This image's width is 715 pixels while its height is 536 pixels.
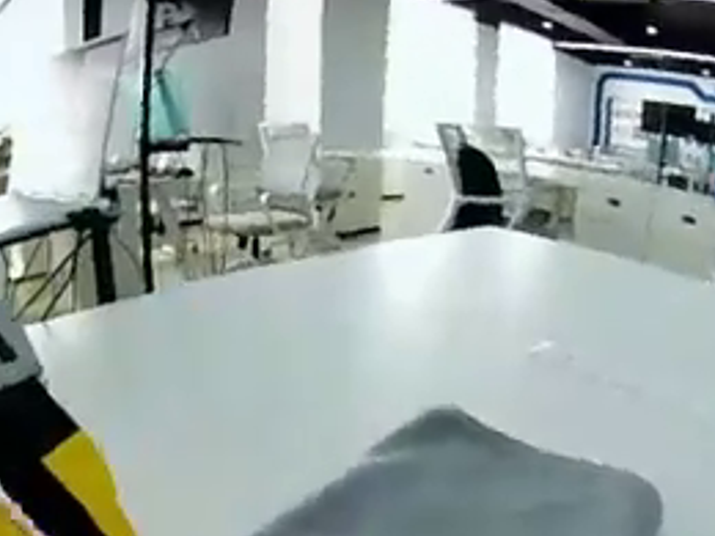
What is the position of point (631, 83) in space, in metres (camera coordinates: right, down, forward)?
(3.358, -2.460, 6.477)

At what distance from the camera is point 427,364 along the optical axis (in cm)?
55.0

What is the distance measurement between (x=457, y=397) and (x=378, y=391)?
0.069 m

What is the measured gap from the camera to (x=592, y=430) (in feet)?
1.412

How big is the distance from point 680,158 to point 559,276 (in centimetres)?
557.8

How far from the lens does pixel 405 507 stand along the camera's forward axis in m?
0.329

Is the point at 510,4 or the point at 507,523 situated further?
the point at 510,4

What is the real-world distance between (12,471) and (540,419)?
400mm

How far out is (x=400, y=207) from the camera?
4332 mm

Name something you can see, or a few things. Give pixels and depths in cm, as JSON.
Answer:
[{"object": "towel", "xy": [501, 534], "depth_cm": 30.6}]

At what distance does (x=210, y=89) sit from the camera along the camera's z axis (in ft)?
16.188

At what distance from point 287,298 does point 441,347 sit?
23.7cm

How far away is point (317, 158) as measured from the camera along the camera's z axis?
3601mm

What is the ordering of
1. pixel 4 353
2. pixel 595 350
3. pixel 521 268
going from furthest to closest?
pixel 521 268
pixel 595 350
pixel 4 353

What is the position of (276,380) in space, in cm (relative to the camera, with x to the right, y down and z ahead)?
(-7.2, 9.9, 50.3)

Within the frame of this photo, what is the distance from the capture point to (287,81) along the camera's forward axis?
4.847m

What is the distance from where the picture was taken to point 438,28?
5983mm

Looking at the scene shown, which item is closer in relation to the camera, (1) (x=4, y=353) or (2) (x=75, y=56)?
(1) (x=4, y=353)
